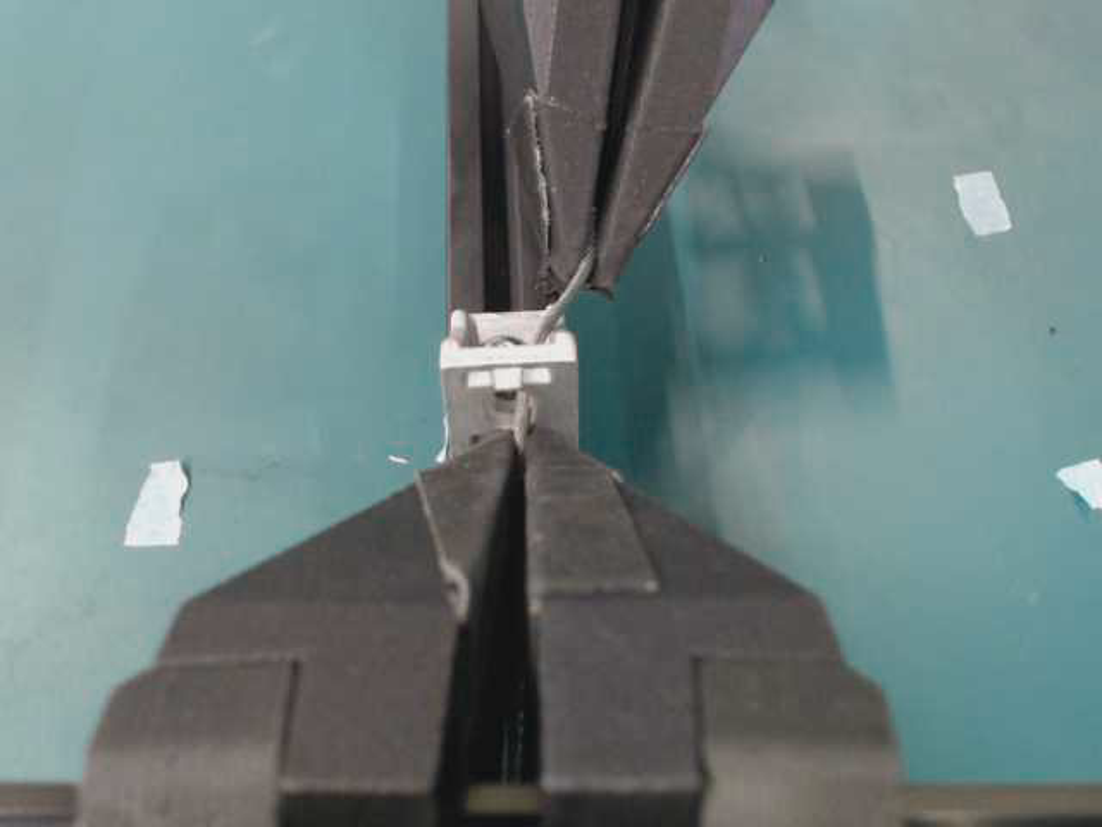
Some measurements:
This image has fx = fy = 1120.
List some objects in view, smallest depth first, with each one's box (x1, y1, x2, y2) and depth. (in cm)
white tape piece: [124, 460, 189, 548], 21.5 cm
white tape piece: [1056, 458, 1102, 510], 21.6 cm
white tape piece: [954, 171, 1012, 238], 25.2 cm

